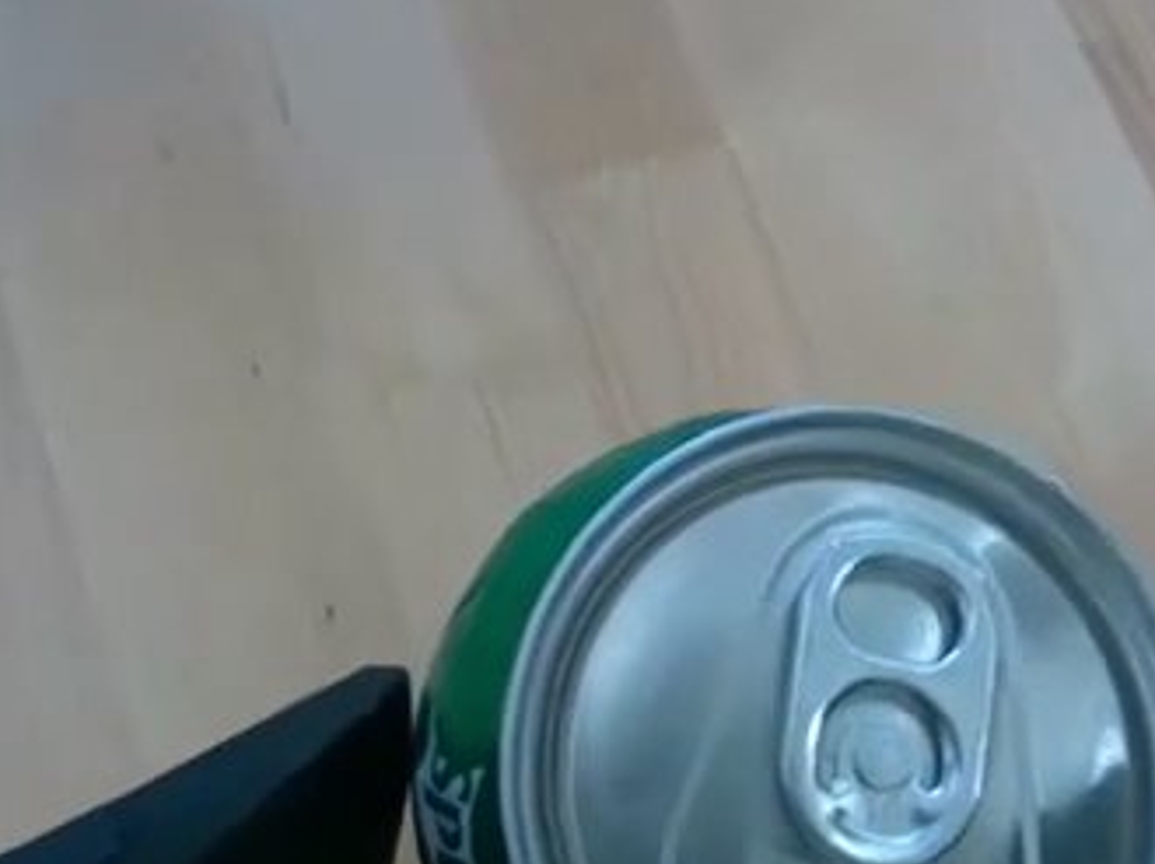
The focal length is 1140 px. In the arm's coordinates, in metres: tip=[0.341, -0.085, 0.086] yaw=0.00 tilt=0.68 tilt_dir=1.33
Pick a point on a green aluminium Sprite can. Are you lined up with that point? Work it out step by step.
Green aluminium Sprite can: pixel (817, 795)
Where the gripper would land if it went straight down: (772, 712)
Gap right in the image ≈ -0.002 m
Gap up in the image ≈ -0.009 m
Image right, in the arm's axes = (cos(yaw), sin(yaw)) = (cos(0.00), sin(0.00)) = (1.000, 0.000)
Image up, in the arm's axes = (-sin(yaw), cos(yaw)) = (0.000, 1.000)
Move = gap right × image right + gap up × image up = -0.002 × (1.000, 0.000) + (-0.009) × (0.000, 1.000) = (-0.002, -0.009) m
Target = tip + move = (0.341, -0.085) + (-0.002, -0.009) = (0.339, -0.094) m
Length of the move = √((-0.002)² + (-0.009)²) = 0.009 m
Lined up (within 0.02 m)? 0.009 < 0.02, so yes
